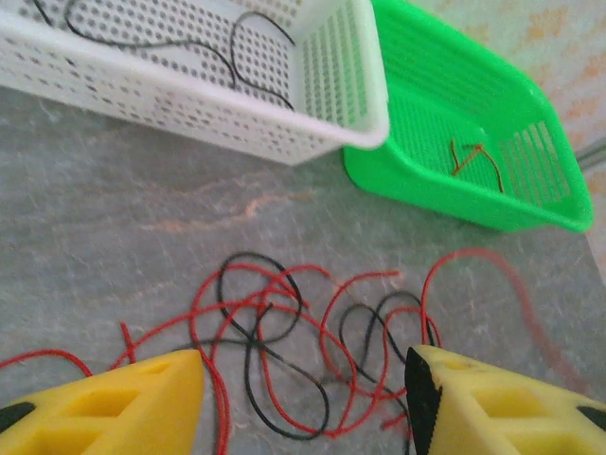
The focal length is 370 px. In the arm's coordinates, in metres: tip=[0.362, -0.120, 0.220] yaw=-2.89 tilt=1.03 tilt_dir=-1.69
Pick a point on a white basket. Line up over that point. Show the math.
White basket: pixel (173, 89)
Spot straight below the gripper: (149, 400)
Error right in the image ≈ -0.034 m (measured parallel to the ground, though from here the point appears right of the landing spot)
Error up in the image ≈ 0.176 m
Image right, in the arm's axes = (cos(yaw), sin(yaw)) = (cos(-2.89), sin(-2.89)) = (-0.969, -0.249)
Image up, in the arm's axes = (-sin(yaw), cos(yaw)) = (0.249, -0.969)
Move = error right × image right + error up × image up = -0.034 × (-0.969, -0.249) + 0.176 × (0.249, -0.969) = (0.077, -0.162) m
Target = tip + move = (0.362, -0.120) + (0.077, -0.162) = (0.439, -0.282) m
Length of the move = √(0.077² + (-0.162)²) = 0.179 m
Lined up to begin with (within 0.02 m)? 0.179 ≥ 0.02, so no
